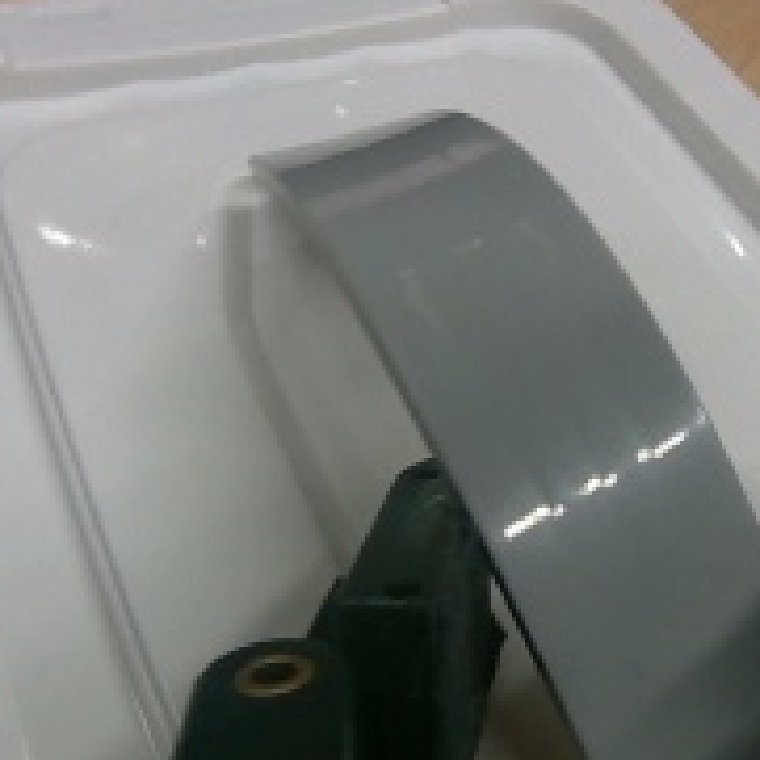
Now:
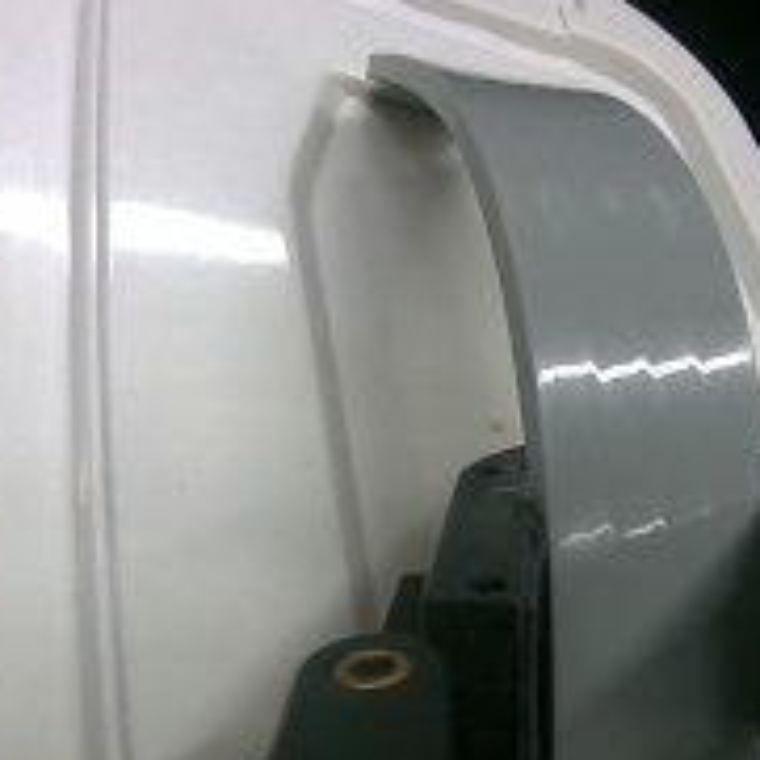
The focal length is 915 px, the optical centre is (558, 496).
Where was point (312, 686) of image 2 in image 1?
on the gripper
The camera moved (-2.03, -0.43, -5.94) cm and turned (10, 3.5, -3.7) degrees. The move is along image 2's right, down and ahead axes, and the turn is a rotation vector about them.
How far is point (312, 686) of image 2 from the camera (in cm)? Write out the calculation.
Same point in image 1: it moves with the camera, so can't triangulate
Depth ≈ 6.6 cm
